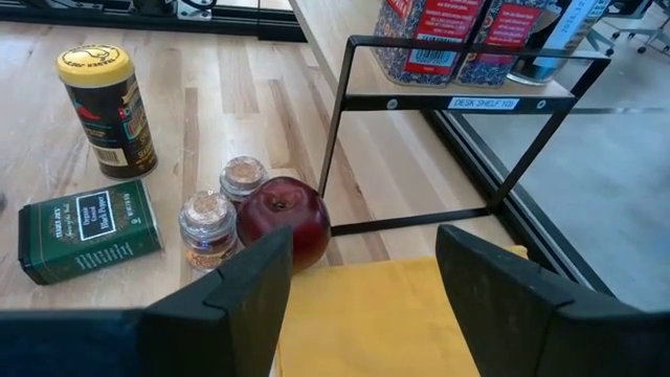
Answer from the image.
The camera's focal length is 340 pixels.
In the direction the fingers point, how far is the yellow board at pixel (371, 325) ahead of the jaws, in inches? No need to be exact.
4in

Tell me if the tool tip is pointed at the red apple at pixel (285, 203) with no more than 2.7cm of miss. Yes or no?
no

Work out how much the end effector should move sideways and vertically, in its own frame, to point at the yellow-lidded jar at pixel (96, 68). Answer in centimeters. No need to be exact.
left: 18cm, up: 5cm

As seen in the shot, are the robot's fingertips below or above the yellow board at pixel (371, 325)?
above

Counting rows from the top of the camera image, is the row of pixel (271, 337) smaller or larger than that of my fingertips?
larger

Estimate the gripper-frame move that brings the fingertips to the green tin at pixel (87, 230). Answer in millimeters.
left: 185mm, down: 57mm, forward: 115mm

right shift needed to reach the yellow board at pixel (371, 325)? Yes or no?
yes

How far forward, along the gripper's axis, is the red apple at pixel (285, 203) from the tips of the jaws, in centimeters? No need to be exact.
12cm

